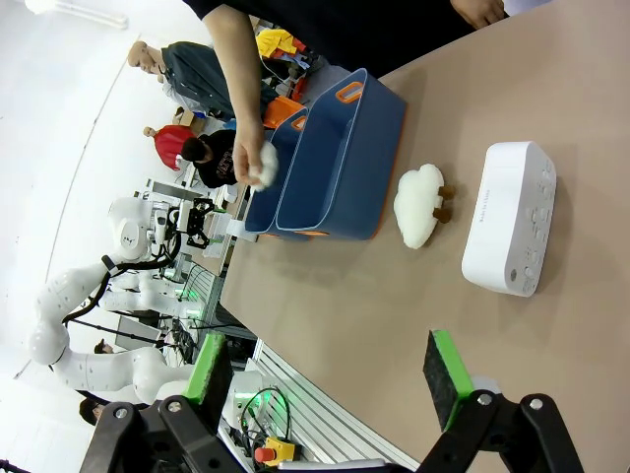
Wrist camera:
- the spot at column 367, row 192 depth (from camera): 20.5 inches
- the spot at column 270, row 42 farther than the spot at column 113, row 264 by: 92.7 inches
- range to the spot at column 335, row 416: 28.1 inches
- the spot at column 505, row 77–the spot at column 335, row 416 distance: 27.9 inches
